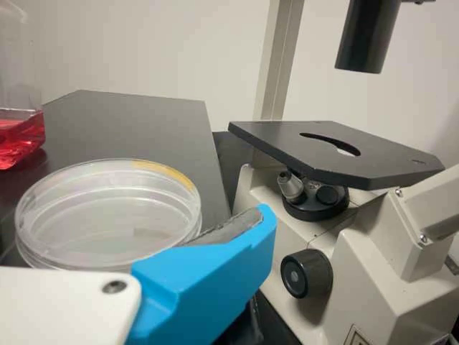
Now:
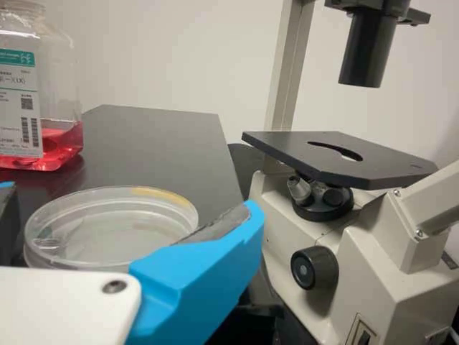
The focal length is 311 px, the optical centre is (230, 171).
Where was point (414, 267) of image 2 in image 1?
[416, 274]
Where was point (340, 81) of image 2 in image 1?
[336, 66]
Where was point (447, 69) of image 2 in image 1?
[447, 55]
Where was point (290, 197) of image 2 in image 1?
[280, 194]
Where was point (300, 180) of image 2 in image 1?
[292, 176]
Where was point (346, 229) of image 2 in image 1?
[341, 232]
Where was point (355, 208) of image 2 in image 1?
[350, 205]
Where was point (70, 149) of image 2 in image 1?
[29, 143]
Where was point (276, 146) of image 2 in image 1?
[266, 140]
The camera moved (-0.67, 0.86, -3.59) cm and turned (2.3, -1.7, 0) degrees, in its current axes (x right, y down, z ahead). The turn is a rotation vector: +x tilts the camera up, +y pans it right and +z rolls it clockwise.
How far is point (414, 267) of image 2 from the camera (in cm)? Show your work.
In image 1: (416, 274)
Lens distortion: small
Without the rotation = (416, 274) rotated by (-2.3, 1.7, 0) degrees = (432, 290)
Disparity in y = 290 - 267 = 23 px
Pixels from centre = 290 - 171 = 119 px
Depth = (focal length * move down - pixels from centre * move ahead) / disparity = (311 * 0.86 - 119 * (-3.59)) / 23 = (267.46 - (-427.21)) / 23 = 694.67 / 23 = 30.2 cm
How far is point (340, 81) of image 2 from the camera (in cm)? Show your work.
In image 1: (336, 66)
Lens distortion: small
Without the rotation = (336, 66) rotated by (-2.3, 1.7, 0) degrees = (345, 79)
Disparity in x = 345 - 340 = 5 px, too small to triangulate
Depth by eye ~ 36.2 cm
